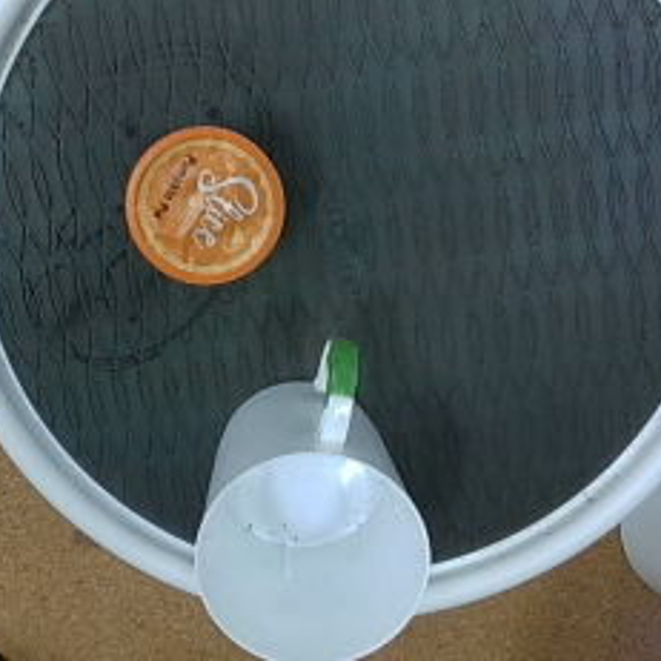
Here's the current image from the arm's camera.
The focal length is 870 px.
How much distance separates the camera from the cup? Give it in mm. Number only.
333
Measure the width of the pod from the image. Give it in mm. Number only.
50
Estimate the camera's range to the black mat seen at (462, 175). Give it in mm. Number only.
318
